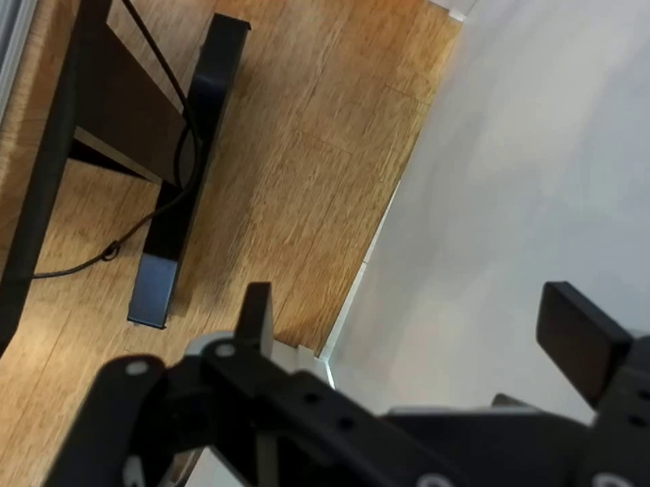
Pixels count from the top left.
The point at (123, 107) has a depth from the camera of 559 millimetres.
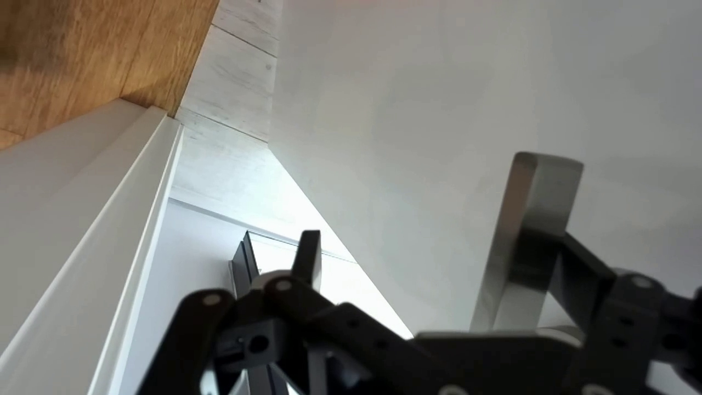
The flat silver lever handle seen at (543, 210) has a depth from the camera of 146 millimetres.
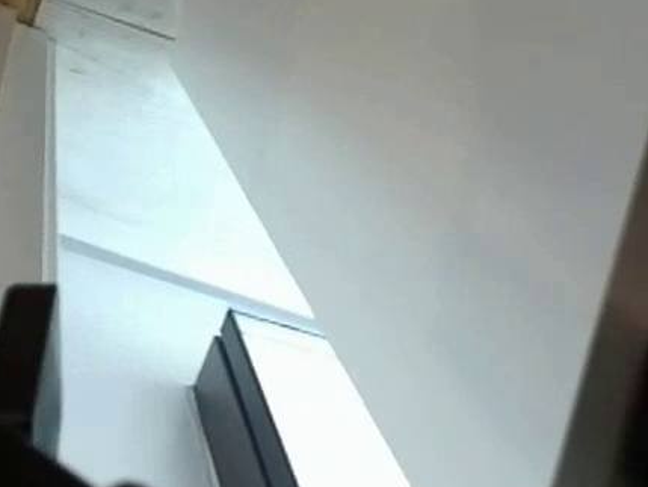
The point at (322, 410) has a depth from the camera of 795 millimetres.
